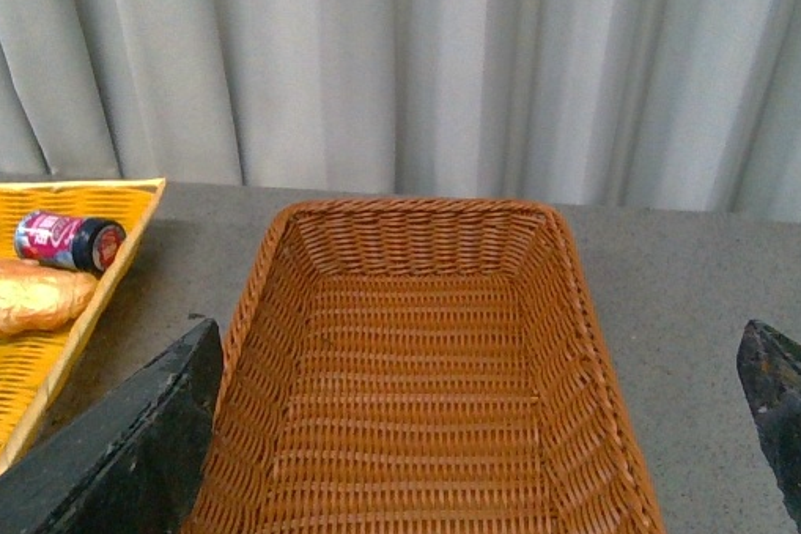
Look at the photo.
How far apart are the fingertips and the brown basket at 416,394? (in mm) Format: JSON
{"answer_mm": 351}
